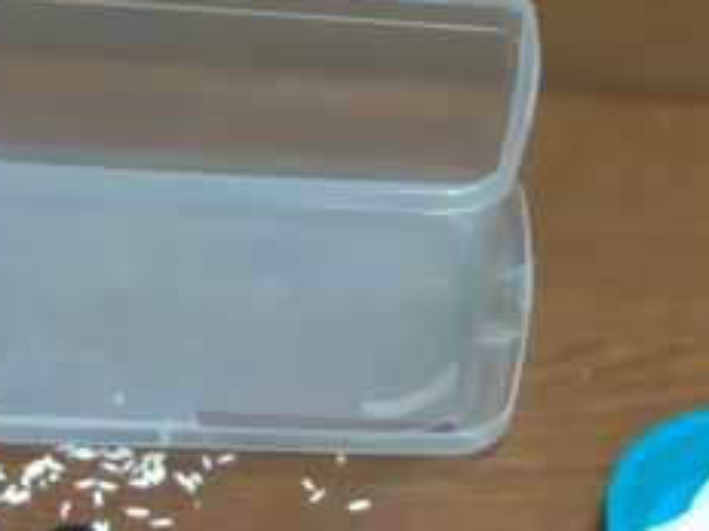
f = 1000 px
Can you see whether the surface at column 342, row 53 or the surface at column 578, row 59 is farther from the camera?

The surface at column 578, row 59.

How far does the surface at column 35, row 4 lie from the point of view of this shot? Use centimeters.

46.7 cm.

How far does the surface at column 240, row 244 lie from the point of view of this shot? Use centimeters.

32.2 cm.

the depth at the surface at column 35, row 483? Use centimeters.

34.8 cm.

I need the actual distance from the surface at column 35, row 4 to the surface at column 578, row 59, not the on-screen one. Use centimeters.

29.5 cm.

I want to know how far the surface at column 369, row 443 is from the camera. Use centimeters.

34.6 cm.

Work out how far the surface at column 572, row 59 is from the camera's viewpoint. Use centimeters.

59.2 cm.

